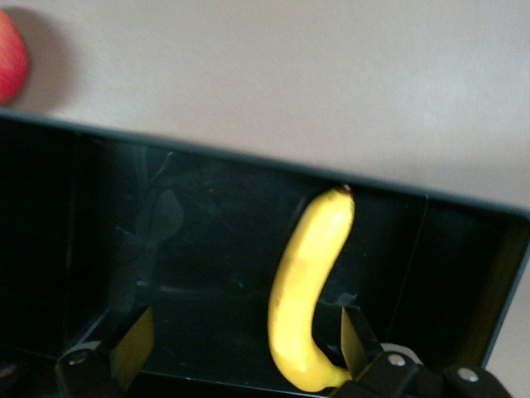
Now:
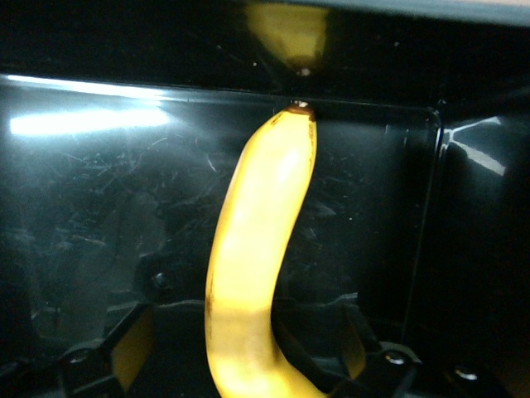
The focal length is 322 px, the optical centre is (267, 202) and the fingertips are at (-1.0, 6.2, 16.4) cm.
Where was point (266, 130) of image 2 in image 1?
[326, 204]
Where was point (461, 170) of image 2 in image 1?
[437, 237]
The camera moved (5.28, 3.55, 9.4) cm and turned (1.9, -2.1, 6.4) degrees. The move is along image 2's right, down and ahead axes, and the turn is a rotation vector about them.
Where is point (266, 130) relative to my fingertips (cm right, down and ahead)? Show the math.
In image 1: (326, 204)
Lens distortion: small
Without the rotation = (326, 204) rotated by (-1.9, 2.1, -6.4) degrees = (339, 207)
Parallax in y = 207 − 130 = 77 px
Pixels from centre = 207 − 202 = 5 px
Depth = (focal length × move down − pixels from centre × move ahead) ÷ parallax = (322 × 3.55 − 5 × 9.4) ÷ 77 = (1143.1 − 47) ÷ 77 = 1096.1 ÷ 77 = 14.2 cm
Right of the camera = (x − centre x) × depth ÷ focal length = (266 − 267) × 14.2 ÷ 322 = 0.0 cm
Down from the camera = (y − centre y) × depth ÷ focal length = (130 − 202) × 14.2 ÷ 322 = -3.2 cm
From the fingertips = (right, down, depth) − fingertips = (0.0, -3.2, 14.2) − (-1.0, 6.2, 16.4) = (1.0, -9.4, -2.2) cm
If I closed now, would that point be between the fingertips? no
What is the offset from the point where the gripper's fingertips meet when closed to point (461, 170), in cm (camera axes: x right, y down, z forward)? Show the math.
In image 1: (437, 237)
Lens distortion: small
Without the rotation = (437, 237) rotated by (-1.9, 2.1, -6.4) degrees = (457, 228)
Parallax in y = 228 − 170 = 58 px
Pixels from centre = 228 − 202 = 26 px
Depth = (focal length × move down − pixels from centre × move ahead) ÷ parallax = (322 × 3.55 − 26 × 9.4) ÷ 58 = (1143.1 − 244.4) ÷ 58 = 898.7 ÷ 58 = 15.5 cm
Right of the camera = (x − centre x) × depth ÷ focal length = (461 − 267) × 15.5 ÷ 322 = 9.3 cm
Down from the camera = (y − centre y) × depth ÷ focal length = (170 − 202) × 15.5 ÷ 322 = -1.5 cm
From the fingertips = (right, down, depth) − fingertips = (9.3, -1.5, 15.5) − (-1.0, 6.2, 16.4) = (10.3, -7.7, -0.9) cm
If I closed now, would that point be between the fingertips? no
